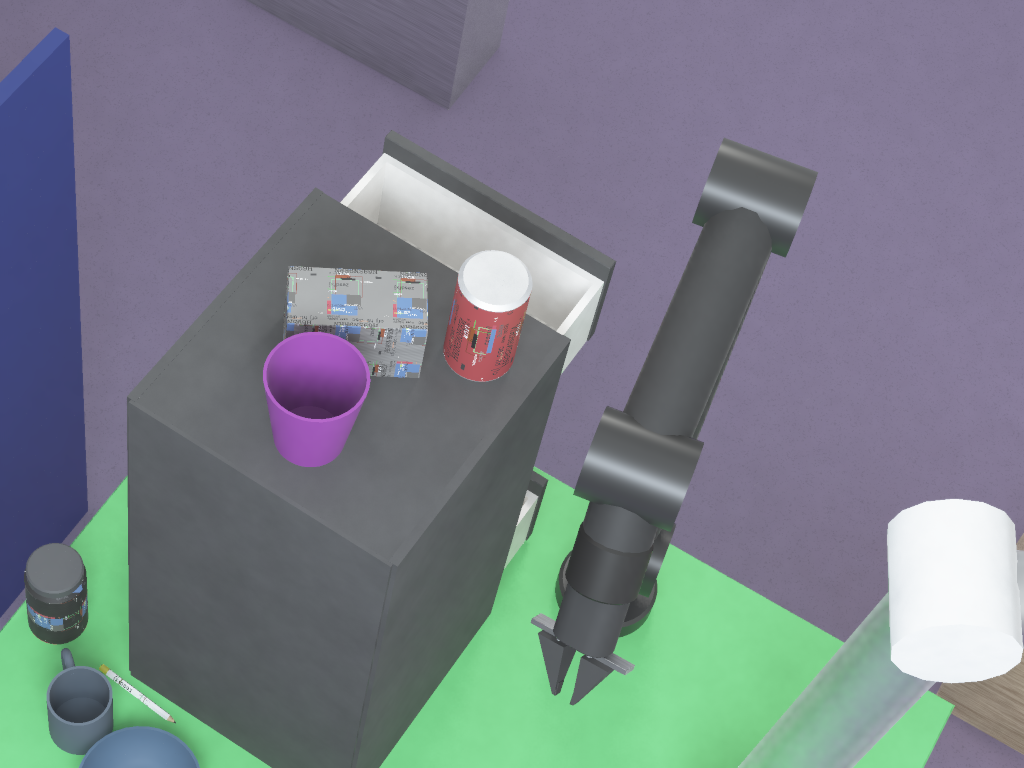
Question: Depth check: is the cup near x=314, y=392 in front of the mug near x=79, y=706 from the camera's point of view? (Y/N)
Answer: Y.

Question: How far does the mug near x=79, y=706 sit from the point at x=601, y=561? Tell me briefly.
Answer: Best guess: 0.69 m.

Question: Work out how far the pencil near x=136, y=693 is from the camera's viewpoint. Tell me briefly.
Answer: It's about 2.43 m away.

